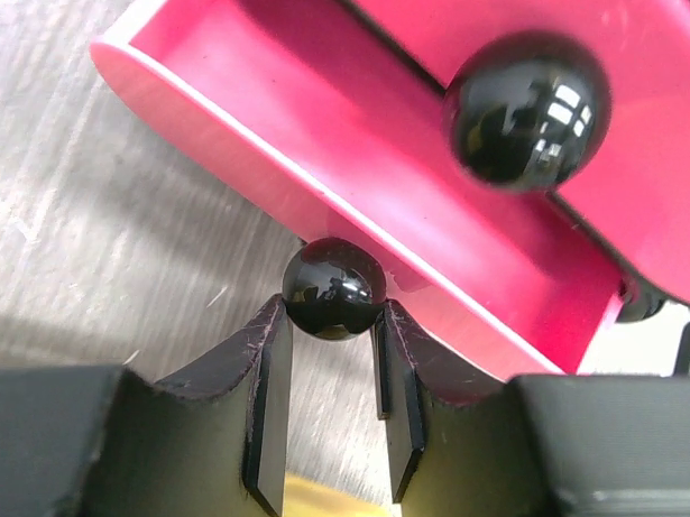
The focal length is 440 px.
Determine whether the spot at pixel (514, 275) is positioned at a distance of less than 0.1 meters from the camera. True or false?
=> false
Between the spot at pixel (441, 36) and the spot at pixel (477, 377), which is further from where the shot was taken? Use a full sentence.
=> In this photo, of the spot at pixel (477, 377) and the spot at pixel (441, 36), the more distant one is the spot at pixel (441, 36).
Need the farther of the spot at pixel (245, 431) and the spot at pixel (29, 151) from the camera. Use a full sentence.
=> Seen from the camera, of the spot at pixel (245, 431) and the spot at pixel (29, 151) the further one is the spot at pixel (29, 151).
What's the 3D distance the spot at pixel (580, 202) to the spot at pixel (514, 275)? Use a full sentence.
=> Measured in 3D, the distance from the spot at pixel (580, 202) to the spot at pixel (514, 275) is 0.063 meters.
